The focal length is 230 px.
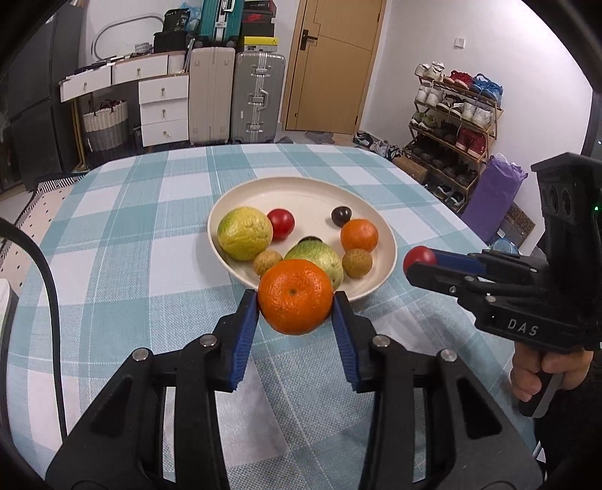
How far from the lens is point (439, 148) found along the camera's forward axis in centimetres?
174.7

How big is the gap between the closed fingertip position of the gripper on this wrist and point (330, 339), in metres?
0.102

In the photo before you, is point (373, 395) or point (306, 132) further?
point (306, 132)

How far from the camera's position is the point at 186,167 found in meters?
0.421

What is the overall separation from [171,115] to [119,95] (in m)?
0.572

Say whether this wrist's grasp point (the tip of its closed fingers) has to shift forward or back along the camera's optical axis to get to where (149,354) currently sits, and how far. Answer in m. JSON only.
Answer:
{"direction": "back", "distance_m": 0.067}

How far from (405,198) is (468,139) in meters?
1.643

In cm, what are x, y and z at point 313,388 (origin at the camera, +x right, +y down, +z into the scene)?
(1.6, 12.8, 16.5)

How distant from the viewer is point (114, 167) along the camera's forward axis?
0.396 meters

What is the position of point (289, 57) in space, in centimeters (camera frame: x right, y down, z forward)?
(-5.7, -179.1, 180.6)

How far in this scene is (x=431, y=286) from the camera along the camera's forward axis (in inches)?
5.81

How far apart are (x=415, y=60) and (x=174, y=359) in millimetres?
2835

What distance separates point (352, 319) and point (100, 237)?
0.339 m

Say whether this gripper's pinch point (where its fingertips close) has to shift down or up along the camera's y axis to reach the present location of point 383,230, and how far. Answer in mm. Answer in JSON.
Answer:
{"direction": "up", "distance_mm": 44}

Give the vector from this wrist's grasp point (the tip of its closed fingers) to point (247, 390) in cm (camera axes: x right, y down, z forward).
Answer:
(-3.8, 9.1, 2.6)

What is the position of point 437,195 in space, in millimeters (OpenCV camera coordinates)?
(1230, -357, 1704)

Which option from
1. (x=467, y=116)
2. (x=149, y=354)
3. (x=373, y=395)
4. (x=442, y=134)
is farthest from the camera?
(x=442, y=134)

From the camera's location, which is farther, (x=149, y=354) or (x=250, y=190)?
(x=250, y=190)

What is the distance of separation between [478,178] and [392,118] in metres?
1.255

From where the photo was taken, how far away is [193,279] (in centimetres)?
23.2

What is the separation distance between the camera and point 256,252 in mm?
237

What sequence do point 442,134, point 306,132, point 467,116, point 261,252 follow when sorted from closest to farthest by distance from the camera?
point 261,252, point 467,116, point 442,134, point 306,132

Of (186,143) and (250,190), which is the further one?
(186,143)

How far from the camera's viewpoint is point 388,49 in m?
1.914

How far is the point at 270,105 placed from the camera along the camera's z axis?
1.593 m

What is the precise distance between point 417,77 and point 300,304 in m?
2.682

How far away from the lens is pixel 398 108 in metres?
2.112
